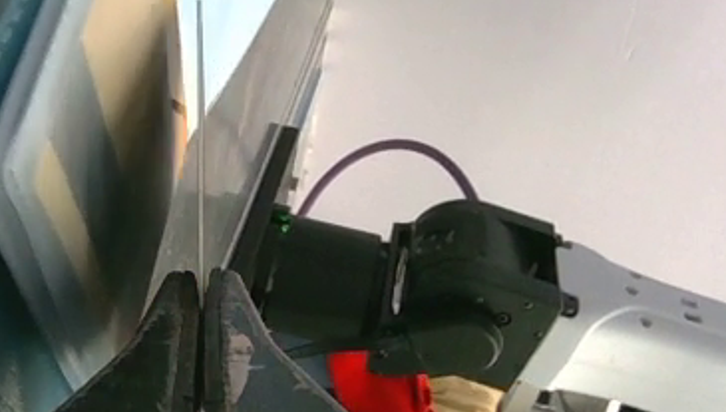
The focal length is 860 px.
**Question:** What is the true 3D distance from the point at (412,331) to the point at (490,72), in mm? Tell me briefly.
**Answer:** The estimated distance from the point at (490,72) to the point at (412,331) is 358 mm.

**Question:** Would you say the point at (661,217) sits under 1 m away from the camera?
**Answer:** Yes.

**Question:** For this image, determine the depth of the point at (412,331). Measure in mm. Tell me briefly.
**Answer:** The range from the camera to the point at (412,331) is 414 mm.

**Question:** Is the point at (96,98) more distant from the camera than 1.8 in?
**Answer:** Yes.

